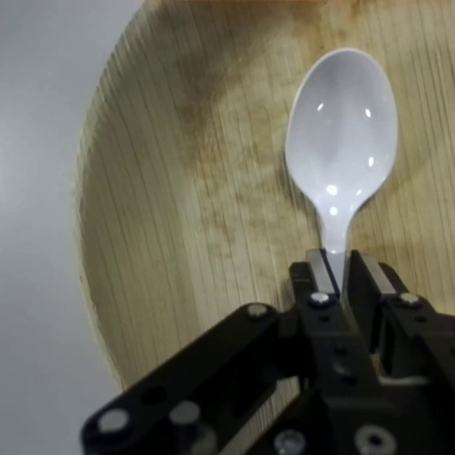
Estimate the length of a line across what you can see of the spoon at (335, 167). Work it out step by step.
Real size ≈ 7.0 cm
Edge pixels: (321, 241), (359, 50)
Size in the image = √((359 − 321)² + (241 − 50)²) = 195 px
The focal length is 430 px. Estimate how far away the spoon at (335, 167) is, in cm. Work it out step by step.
Depth = focal length × real size / size in the image = 430 × 7.0 / 195 = 15.4 cm
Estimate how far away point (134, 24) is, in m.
0.13
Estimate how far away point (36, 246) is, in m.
0.21
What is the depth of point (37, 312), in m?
0.22
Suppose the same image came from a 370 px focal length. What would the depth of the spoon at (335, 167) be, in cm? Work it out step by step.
Depth = focal length × real size / size in the image = 370 × 7.0 / 195 = 13.3 cm
